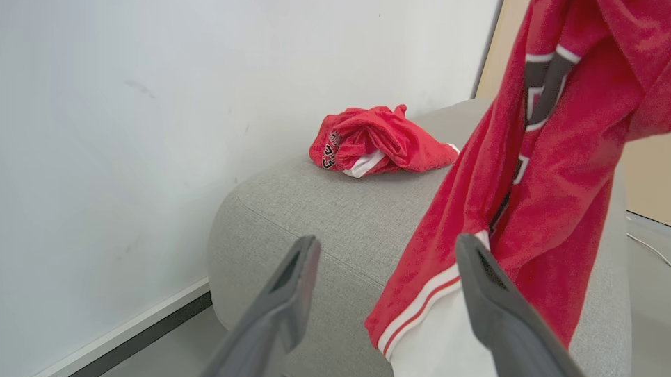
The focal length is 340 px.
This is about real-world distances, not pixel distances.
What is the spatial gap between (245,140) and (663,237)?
161.3cm

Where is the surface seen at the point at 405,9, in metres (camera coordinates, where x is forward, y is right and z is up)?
(0.883, 0.181, 0.457)

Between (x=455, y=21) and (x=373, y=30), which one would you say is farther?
(x=455, y=21)

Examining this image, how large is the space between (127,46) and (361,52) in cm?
50.5

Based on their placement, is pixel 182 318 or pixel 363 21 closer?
pixel 182 318

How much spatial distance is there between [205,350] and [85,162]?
0.376 meters

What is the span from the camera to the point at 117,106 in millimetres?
473

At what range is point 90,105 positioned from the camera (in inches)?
17.60

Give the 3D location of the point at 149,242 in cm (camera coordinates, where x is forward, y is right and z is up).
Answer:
(57.3, -29.4, -8.8)

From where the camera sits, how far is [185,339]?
64.5cm

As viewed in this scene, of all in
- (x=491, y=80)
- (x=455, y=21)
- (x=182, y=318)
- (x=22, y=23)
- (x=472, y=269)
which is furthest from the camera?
(x=491, y=80)

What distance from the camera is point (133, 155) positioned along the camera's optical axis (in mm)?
508

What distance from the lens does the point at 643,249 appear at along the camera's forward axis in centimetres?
108.9

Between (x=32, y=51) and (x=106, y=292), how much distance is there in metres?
0.340

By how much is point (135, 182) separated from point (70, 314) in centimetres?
21.1

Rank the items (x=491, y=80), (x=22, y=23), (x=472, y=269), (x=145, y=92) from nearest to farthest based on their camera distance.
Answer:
(x=472, y=269) → (x=22, y=23) → (x=145, y=92) → (x=491, y=80)

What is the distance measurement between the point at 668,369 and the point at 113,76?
120.2 cm

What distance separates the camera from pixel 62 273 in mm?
484

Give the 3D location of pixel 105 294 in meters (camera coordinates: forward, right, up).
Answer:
(0.543, -0.349, -0.162)

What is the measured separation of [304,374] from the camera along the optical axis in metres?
0.444

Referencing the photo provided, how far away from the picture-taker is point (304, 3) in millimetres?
640

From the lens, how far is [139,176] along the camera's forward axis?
0.526m
